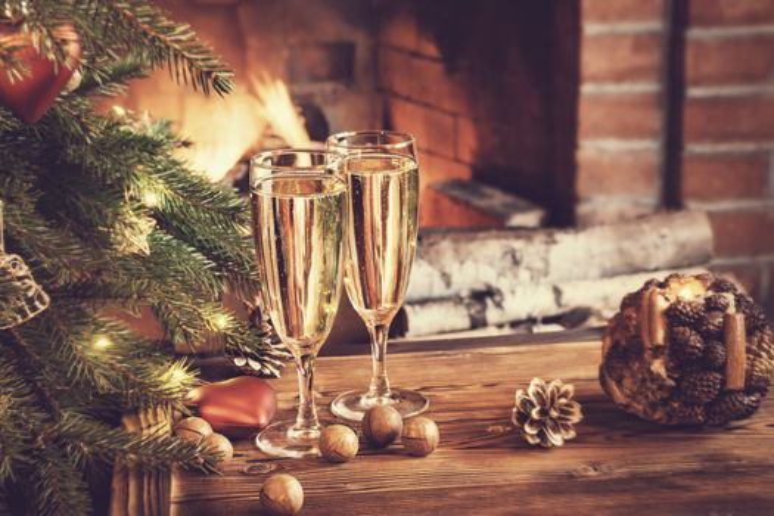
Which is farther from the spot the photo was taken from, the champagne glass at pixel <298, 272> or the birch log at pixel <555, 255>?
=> birch log
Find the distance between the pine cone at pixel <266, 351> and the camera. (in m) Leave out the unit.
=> 1.26
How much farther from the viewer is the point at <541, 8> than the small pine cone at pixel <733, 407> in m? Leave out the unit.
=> 0.94
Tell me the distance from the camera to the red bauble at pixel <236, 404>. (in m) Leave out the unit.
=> 1.17
